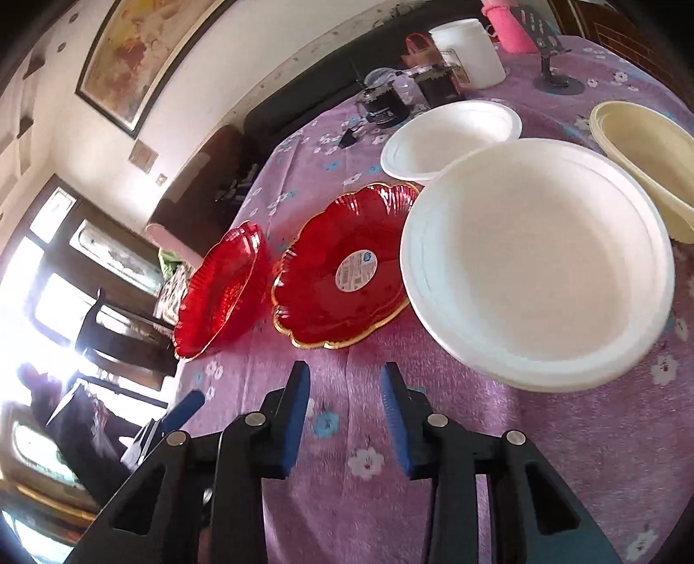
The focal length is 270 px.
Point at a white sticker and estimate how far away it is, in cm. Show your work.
Pixel: (343, 269)
Opposite edges: (337, 288), (374, 254)
Size in pixels = √((374 − 337)² + (288 − 254)²) = 50 px
True size ≈ 4.5 cm
Depth = focal length × true size ÷ size in pixels = 270 × 4.5 ÷ 50 = 24.3 cm
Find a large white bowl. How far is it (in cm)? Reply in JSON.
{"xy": [538, 260], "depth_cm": 13.3}
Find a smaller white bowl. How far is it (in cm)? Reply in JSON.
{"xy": [451, 139], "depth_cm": 22.5}
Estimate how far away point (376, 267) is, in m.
0.23
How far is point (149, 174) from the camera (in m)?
1.87
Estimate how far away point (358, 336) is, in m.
0.18
